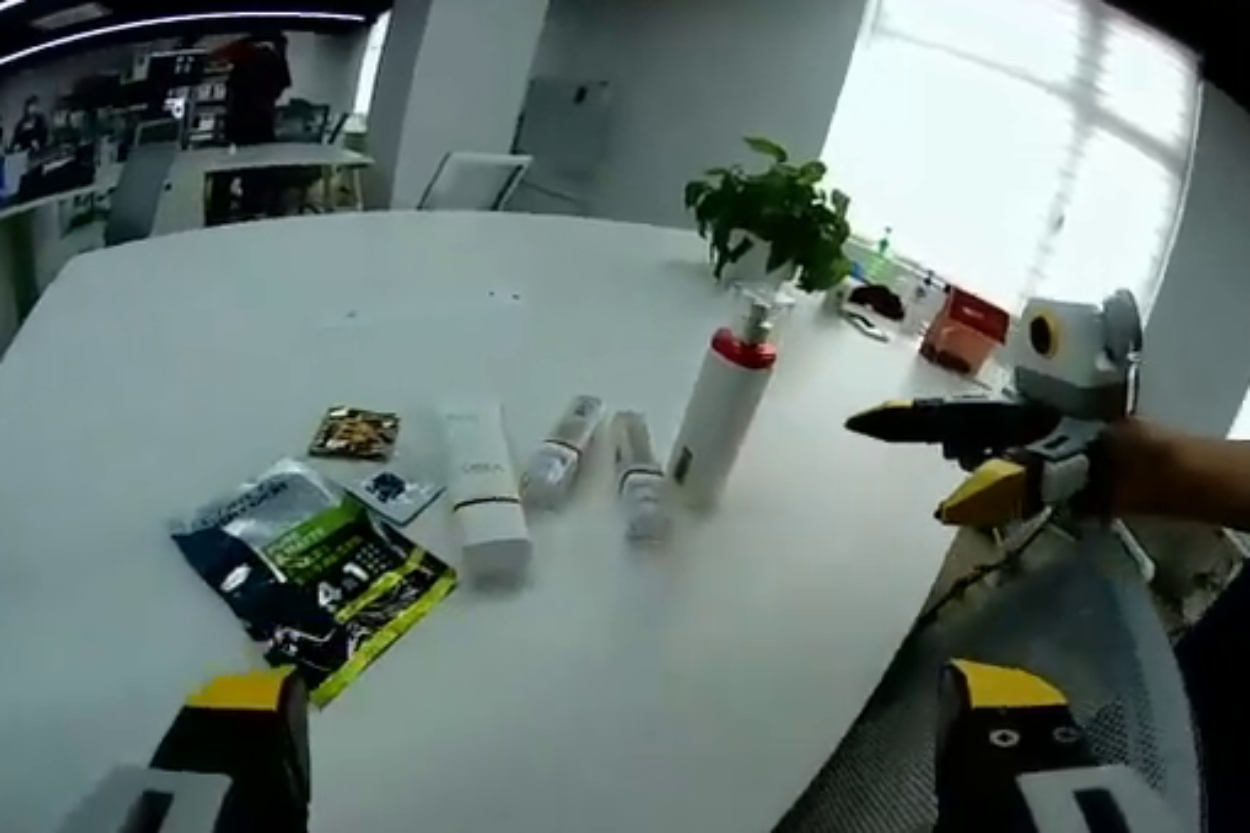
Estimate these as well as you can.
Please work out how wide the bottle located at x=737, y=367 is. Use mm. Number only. 44
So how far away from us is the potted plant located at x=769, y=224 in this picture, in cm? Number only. 93.6
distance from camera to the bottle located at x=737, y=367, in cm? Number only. 33.2
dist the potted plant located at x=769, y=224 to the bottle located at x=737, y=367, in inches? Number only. 29.2
